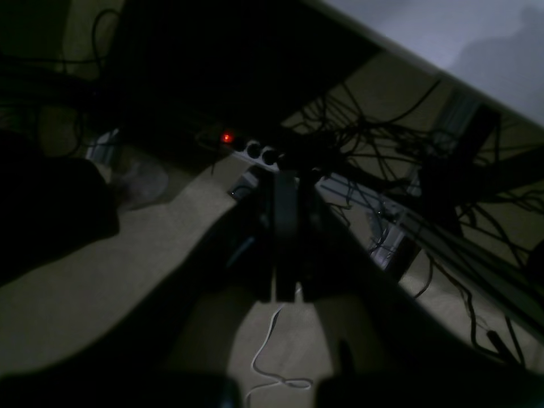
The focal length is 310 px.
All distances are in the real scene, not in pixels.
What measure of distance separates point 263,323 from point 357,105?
28.77 inches

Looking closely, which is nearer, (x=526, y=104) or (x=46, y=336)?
(x=526, y=104)

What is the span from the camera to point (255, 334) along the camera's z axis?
102.1 centimetres

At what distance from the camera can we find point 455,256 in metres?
0.523

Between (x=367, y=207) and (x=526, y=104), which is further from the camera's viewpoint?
(x=367, y=207)

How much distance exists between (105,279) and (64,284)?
0.451 ft

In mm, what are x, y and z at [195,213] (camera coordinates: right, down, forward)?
(-225, 28, 915)

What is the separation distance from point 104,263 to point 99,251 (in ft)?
0.138

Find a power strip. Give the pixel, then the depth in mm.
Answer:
(254,150), 813 mm

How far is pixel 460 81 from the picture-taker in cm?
12.2

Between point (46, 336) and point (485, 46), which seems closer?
point (485, 46)

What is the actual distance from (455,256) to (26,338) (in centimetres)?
129.6

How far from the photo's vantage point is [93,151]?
33.56 inches

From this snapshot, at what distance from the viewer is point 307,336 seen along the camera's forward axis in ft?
3.293

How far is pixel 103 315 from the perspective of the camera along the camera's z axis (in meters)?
1.000

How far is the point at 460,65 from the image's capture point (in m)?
0.121

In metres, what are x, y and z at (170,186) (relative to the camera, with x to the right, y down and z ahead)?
(-0.287, -0.050, 0.887)

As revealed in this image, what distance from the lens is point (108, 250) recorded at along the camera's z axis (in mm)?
956
